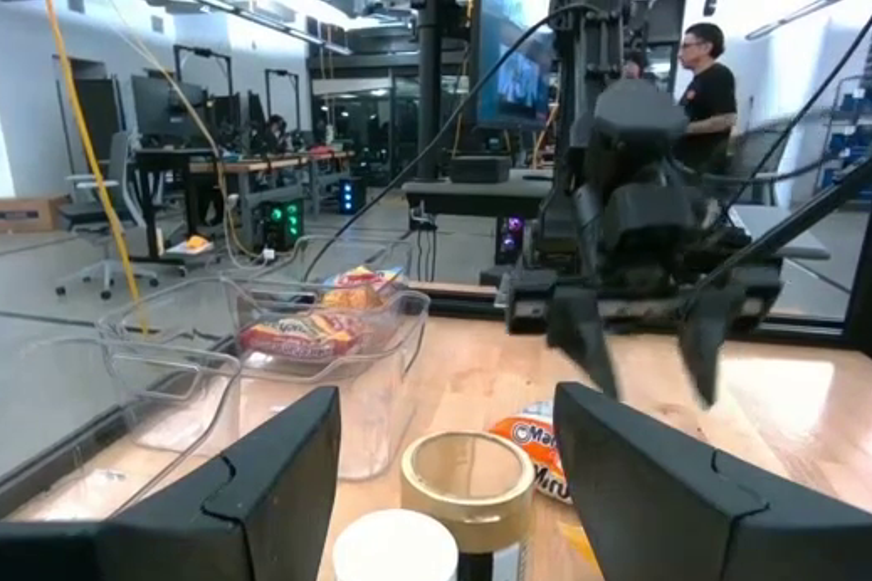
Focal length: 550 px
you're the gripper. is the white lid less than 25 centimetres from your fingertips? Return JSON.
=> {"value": true}
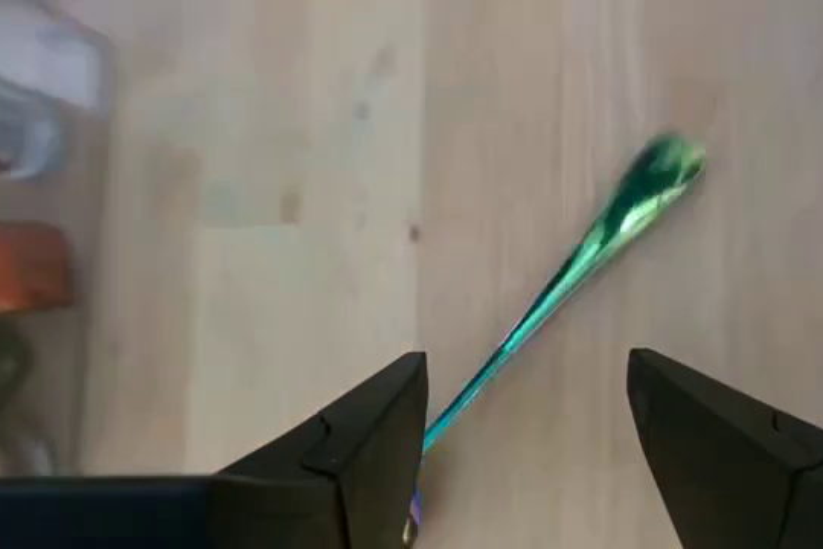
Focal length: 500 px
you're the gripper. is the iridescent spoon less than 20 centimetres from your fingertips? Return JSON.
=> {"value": true}
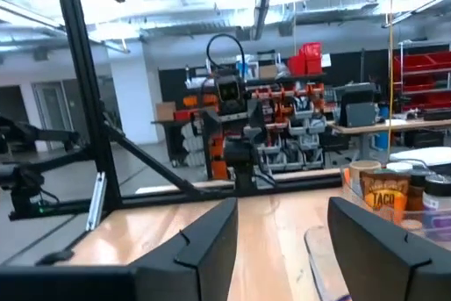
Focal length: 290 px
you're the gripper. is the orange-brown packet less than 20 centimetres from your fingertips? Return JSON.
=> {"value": false}
